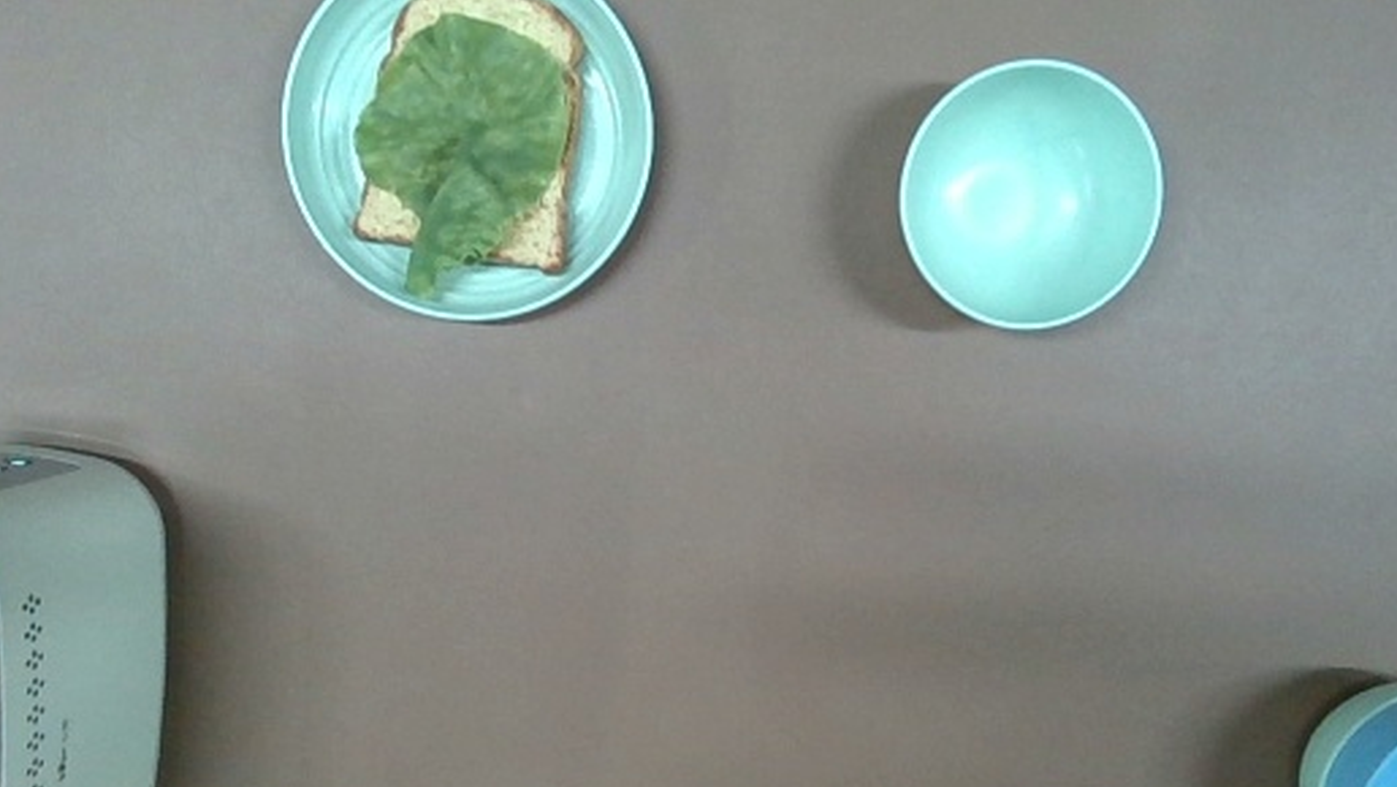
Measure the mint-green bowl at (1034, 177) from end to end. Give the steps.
Physical span: about 13.7 cm
Edges: (1032, 61), (1032, 329)
Span in pixels = 329 - 61 = 268 px
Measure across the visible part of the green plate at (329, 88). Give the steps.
Physical span: about 19.9 cm
Edges: (283, 127), (652, 127)
Span in pixels = 652 - 283 = 369 px
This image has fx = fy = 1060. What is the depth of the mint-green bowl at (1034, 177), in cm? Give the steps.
Distance from the camera = focal length * physical span / span in pixels = 1060 * 13.7 / 268 = 54.2 cm
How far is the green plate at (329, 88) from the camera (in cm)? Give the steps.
Distance from the camera = focal length * physical span / span in pixels = 1060 * 19.9 / 369 = 57.2 cm
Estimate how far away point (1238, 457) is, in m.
0.613
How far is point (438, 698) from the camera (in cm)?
63.7
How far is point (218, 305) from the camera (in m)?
0.601
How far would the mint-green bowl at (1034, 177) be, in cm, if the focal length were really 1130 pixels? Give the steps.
Distance from the camera = focal length * physical span / span in pixels = 1130 * 13.7 / 268 = 57.8 cm
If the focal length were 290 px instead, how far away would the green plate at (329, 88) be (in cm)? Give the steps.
Distance from the camera = focal length * physical span / span in pixels = 290 * 19.9 / 369 = 15.6 cm
